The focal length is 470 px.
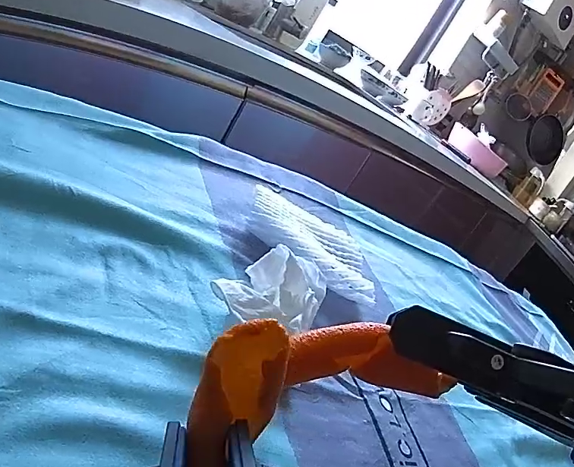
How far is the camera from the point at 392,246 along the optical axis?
1.770ft

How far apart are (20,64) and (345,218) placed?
44.6 cm

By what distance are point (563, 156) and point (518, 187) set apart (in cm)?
36.7

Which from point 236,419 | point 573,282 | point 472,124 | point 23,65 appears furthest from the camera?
point 472,124

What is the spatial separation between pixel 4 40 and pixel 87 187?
1.192 ft

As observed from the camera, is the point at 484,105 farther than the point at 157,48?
Yes

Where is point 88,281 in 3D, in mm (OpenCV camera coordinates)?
(-99, 22, 218)

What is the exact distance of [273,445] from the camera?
20.0 centimetres

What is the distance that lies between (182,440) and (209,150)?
36.6cm

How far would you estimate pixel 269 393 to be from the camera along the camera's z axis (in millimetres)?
118

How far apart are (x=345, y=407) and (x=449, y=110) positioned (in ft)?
5.83

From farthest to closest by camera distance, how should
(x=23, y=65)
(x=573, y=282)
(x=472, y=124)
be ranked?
(x=472, y=124) → (x=573, y=282) → (x=23, y=65)

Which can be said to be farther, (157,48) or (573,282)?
(573,282)

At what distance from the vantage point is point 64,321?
0.19m

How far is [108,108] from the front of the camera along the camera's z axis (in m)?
0.62

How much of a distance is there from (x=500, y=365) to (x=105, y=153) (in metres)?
0.31

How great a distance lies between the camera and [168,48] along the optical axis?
24.61 inches

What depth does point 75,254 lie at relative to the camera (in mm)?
229

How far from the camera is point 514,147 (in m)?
2.08

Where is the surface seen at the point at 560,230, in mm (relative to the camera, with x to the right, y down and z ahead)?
(1263, -70, 1889)

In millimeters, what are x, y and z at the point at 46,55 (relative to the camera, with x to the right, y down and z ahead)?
(-295, -245, 520)

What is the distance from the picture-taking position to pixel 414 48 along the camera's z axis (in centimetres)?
183.2

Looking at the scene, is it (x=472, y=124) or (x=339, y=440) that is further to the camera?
(x=472, y=124)
